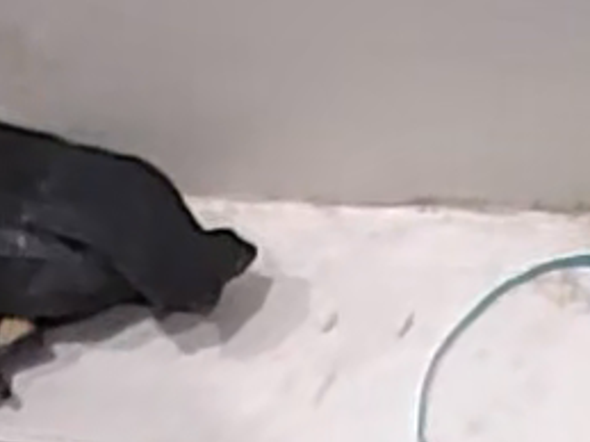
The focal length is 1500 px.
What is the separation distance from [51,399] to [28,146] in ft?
0.40

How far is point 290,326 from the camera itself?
0.71 m

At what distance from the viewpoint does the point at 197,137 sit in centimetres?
72.3

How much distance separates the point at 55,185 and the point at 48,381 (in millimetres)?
92

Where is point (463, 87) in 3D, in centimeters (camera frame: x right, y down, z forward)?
(7.8, -6.2, 70.7)

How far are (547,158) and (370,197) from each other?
8.7 cm

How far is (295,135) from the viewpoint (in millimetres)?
724

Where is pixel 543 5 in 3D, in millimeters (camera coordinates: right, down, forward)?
(109, -95, 669)

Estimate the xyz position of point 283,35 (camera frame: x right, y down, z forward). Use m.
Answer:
(-0.005, -0.084, 0.676)

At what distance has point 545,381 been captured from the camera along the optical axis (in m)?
0.69

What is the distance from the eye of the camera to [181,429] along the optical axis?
26.92 inches

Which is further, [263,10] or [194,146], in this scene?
[194,146]

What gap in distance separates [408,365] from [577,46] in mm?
164

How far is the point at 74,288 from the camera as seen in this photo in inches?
26.32

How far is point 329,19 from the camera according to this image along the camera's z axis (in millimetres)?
671

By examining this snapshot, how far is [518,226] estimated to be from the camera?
0.74 meters

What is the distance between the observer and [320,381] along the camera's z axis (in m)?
0.70

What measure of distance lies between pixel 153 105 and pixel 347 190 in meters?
0.11

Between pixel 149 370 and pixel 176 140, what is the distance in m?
0.11
